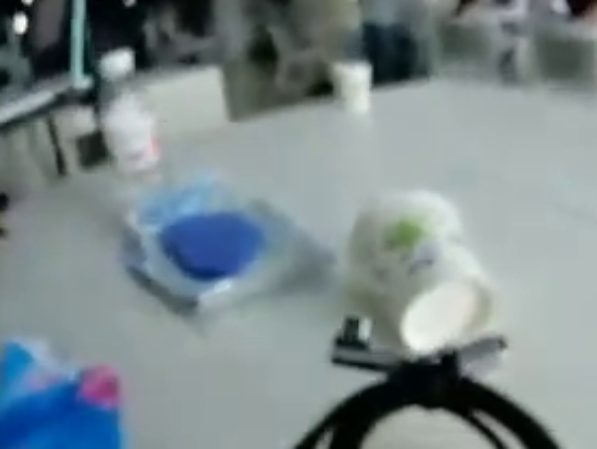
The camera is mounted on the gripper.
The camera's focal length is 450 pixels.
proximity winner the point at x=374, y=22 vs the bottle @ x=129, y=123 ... the bottle @ x=129, y=123
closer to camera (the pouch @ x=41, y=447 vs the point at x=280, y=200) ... the pouch @ x=41, y=447
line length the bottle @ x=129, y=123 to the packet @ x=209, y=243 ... 153 millimeters
